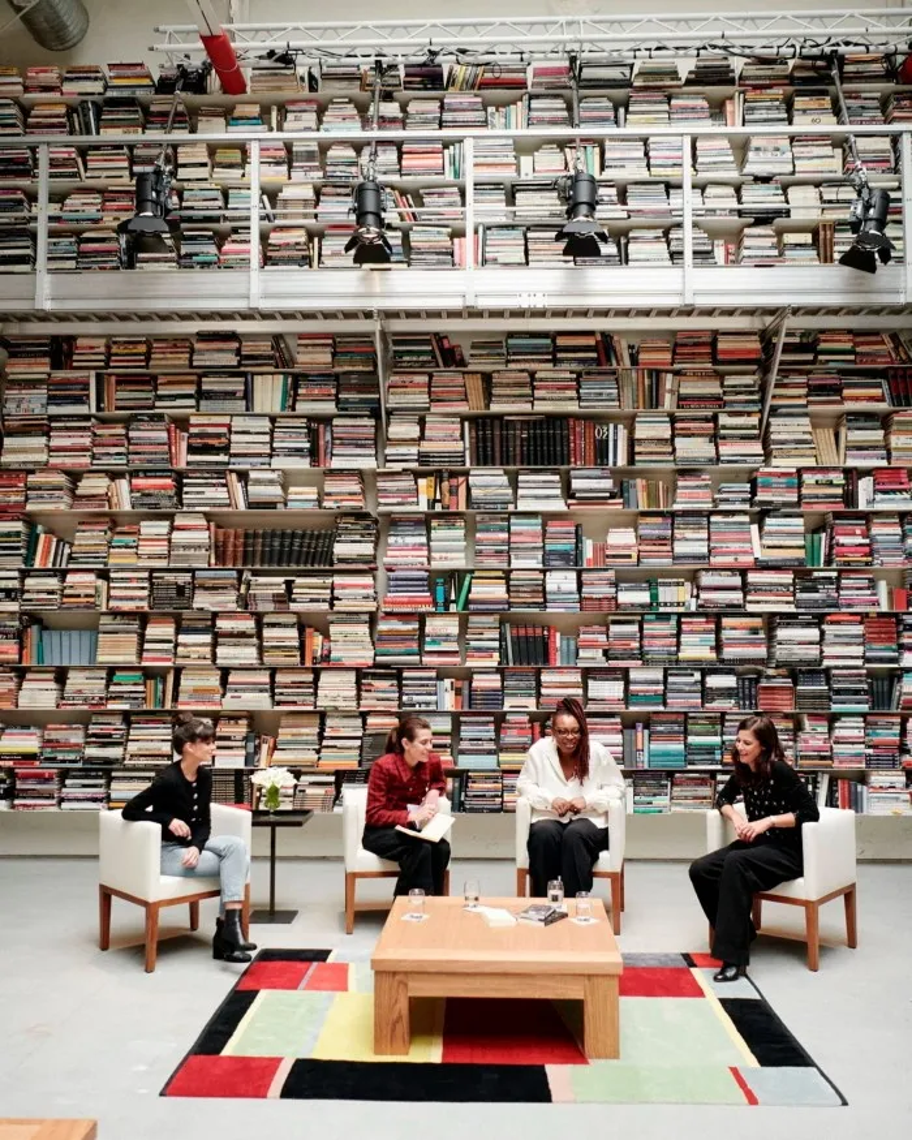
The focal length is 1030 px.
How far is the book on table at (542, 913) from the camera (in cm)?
377.3
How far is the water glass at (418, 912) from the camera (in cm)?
388.6
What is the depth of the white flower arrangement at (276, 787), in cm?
498.8
